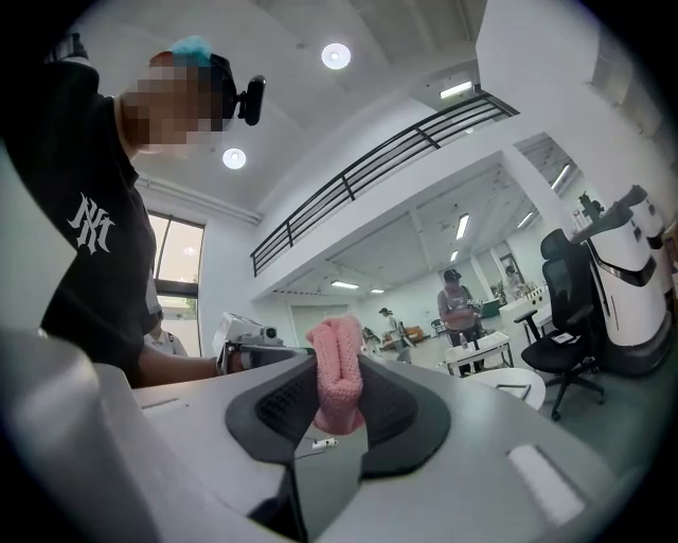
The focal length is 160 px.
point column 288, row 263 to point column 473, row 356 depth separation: 1.74 m
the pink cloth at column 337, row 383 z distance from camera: 0.08 m
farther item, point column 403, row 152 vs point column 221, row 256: Point column 221, row 256
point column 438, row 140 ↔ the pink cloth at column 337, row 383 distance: 3.19 m
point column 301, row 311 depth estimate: 4.89 m
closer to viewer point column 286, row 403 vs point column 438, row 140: Point column 286, row 403
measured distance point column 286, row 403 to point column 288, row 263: 3.10 m
